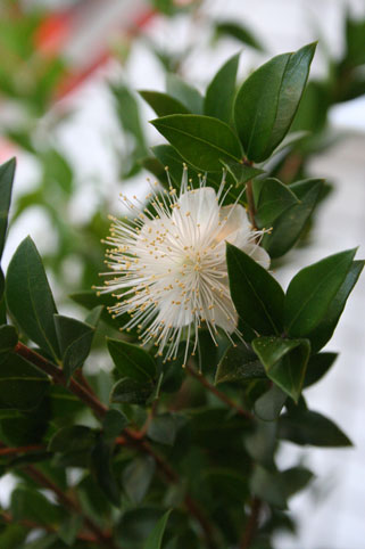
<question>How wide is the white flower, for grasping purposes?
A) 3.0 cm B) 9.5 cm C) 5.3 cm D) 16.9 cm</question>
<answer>A</answer>
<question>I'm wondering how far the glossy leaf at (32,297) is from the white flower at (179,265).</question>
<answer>2.6 cm</answer>
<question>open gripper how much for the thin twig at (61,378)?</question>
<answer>0.2 cm</answer>
